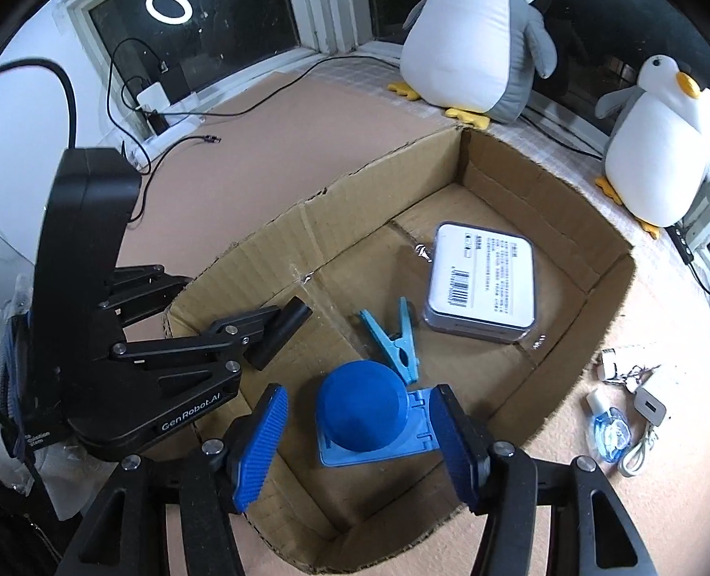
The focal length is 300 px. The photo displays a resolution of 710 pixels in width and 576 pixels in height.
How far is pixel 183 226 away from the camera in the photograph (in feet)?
0.89

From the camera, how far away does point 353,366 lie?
0.506 ft

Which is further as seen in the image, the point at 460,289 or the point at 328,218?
the point at 328,218

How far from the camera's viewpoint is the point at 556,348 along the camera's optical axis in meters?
0.16

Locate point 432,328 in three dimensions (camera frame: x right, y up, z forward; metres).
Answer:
(0.049, -0.025, 0.180)

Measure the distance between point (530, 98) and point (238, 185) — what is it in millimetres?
421

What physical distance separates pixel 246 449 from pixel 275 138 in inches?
13.67

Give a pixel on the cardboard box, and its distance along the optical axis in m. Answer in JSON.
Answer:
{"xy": [590, 288], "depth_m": 0.172}

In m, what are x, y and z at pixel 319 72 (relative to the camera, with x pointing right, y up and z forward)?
(-0.064, 0.398, 0.434)

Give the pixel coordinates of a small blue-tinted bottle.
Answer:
(607, 423)

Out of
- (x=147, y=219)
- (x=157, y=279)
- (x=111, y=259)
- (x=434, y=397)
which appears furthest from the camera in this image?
(x=147, y=219)

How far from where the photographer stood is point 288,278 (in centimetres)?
20.3

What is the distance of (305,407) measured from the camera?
0.548ft

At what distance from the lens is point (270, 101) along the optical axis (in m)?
0.39

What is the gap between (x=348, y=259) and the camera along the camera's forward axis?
218mm

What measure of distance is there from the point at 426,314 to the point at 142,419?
0.511 ft

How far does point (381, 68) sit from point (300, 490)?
1.926 ft

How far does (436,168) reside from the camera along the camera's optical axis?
218 millimetres

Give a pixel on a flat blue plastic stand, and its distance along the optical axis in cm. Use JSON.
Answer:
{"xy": [420, 440], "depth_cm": 14.4}

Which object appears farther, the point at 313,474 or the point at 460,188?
the point at 460,188
